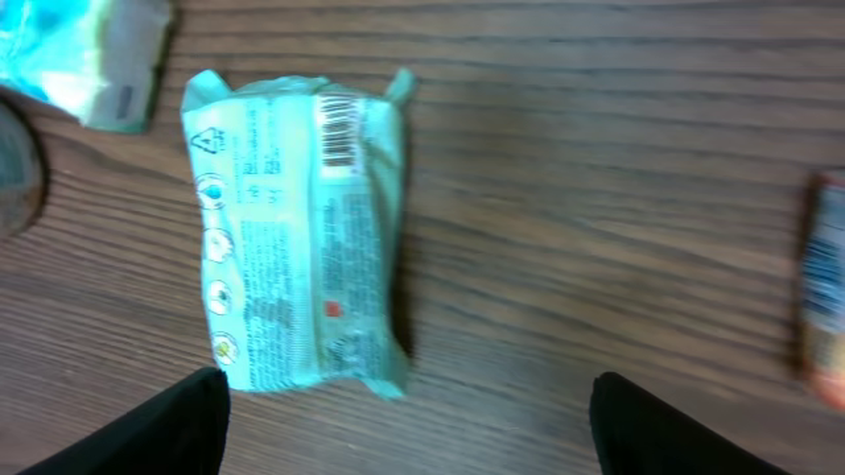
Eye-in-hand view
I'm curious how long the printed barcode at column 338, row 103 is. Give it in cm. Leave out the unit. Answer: 2.4
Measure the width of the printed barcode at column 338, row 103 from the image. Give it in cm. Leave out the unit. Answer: 1.1
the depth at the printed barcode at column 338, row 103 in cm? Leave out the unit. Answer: 13.8
